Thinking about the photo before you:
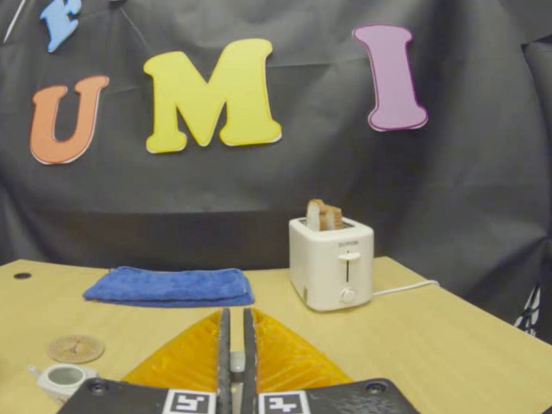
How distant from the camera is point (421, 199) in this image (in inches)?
26.61

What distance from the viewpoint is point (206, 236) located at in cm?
75.8

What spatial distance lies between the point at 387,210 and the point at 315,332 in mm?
390

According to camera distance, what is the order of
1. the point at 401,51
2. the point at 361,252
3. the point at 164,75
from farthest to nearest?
the point at 164,75
the point at 401,51
the point at 361,252

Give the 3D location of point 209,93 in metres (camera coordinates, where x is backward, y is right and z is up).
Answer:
(-0.705, -0.157, 0.317)

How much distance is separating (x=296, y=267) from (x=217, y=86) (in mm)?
514

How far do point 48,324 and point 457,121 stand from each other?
3.201 feet

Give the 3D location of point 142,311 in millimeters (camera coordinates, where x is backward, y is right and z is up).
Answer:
(-533, -252, -234)

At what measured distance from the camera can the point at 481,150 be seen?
605 millimetres

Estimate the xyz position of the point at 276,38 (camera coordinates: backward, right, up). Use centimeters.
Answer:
(-66.6, 1.4, 47.0)

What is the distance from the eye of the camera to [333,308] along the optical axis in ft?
1.679

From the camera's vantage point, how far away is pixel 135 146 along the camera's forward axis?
0.744m

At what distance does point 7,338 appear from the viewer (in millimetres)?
329

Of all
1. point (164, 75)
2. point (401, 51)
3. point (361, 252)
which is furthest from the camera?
point (164, 75)

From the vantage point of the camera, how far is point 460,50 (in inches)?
22.30

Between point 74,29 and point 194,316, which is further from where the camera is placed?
point 74,29

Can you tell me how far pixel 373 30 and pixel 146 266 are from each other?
0.913 meters

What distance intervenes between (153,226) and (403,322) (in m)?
0.632

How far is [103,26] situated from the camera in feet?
2.300

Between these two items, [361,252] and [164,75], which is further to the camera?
[164,75]

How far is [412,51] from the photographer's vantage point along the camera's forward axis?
602 millimetres

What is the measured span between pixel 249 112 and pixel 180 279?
472 millimetres

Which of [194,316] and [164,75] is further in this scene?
[164,75]
